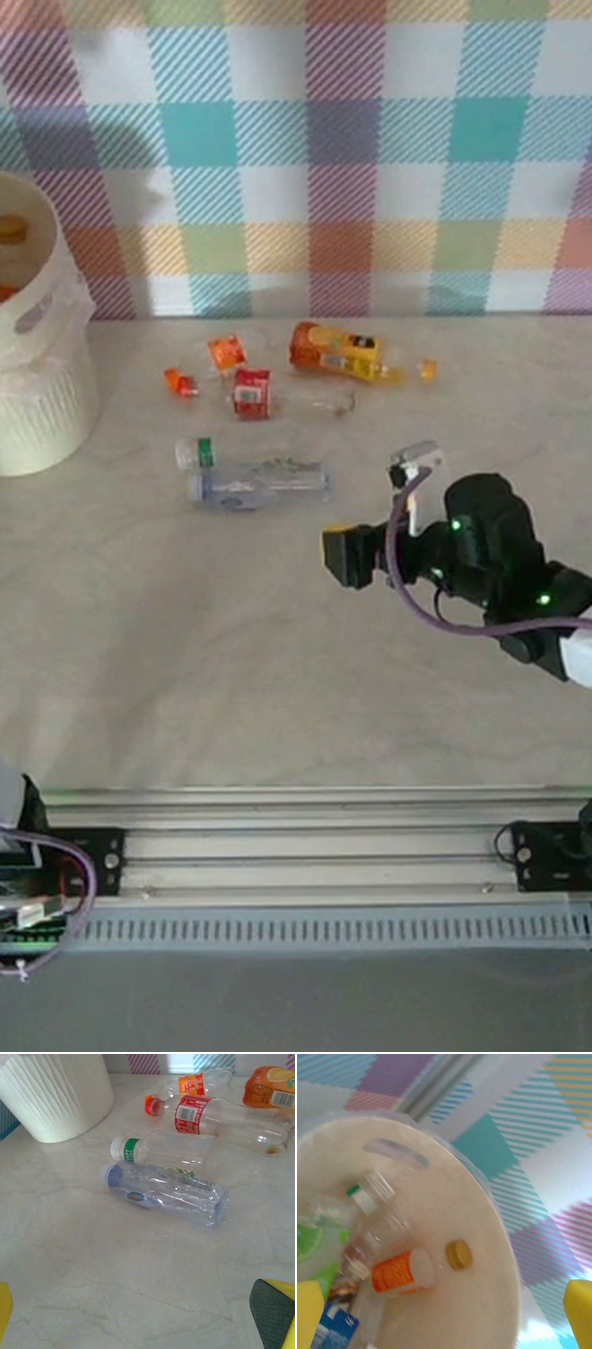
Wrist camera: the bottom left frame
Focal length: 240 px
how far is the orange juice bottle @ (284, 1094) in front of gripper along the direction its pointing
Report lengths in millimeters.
The orange juice bottle @ (284, 1094): 300 millimeters.
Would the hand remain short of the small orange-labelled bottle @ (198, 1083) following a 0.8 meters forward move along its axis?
No.
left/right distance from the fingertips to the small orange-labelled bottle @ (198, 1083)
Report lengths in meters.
Estimate: 0.117 meters to the right.
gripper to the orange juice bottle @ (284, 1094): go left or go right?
The answer is right.
